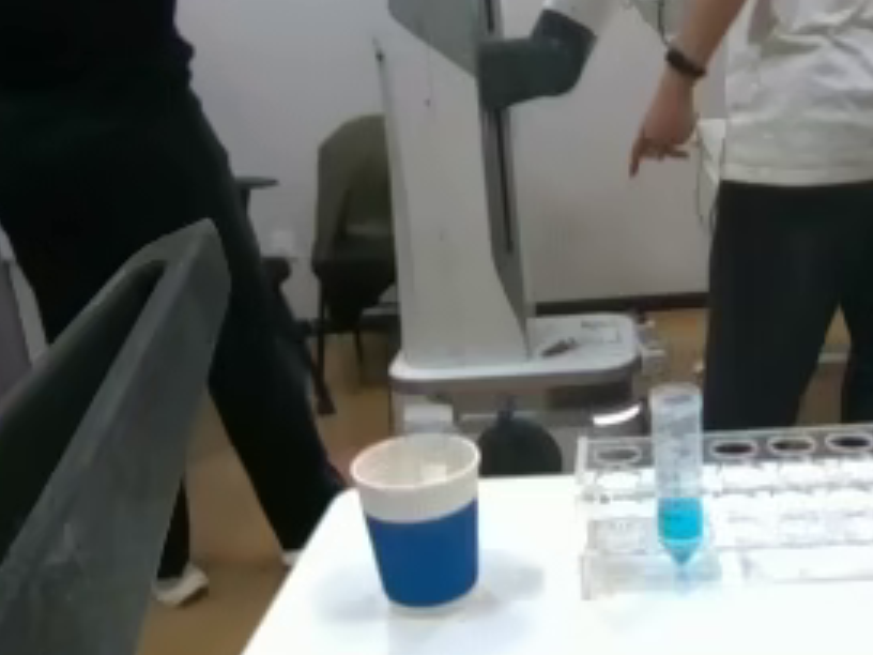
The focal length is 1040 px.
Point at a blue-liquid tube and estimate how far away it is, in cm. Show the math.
Position in the image: (678, 399)
Edge pixels: (676, 386), (681, 563)
Apparent size = sqrt((681 - 676)^2 + (563 - 386)^2) = 177 px
Actual size ≈ 10.8 cm
Distance = focal length * actual size / apparent size = 1040 * 10.8 / 177 = 63.5 cm
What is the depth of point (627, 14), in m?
3.487
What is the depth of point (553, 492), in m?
0.765
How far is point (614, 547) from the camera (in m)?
0.658
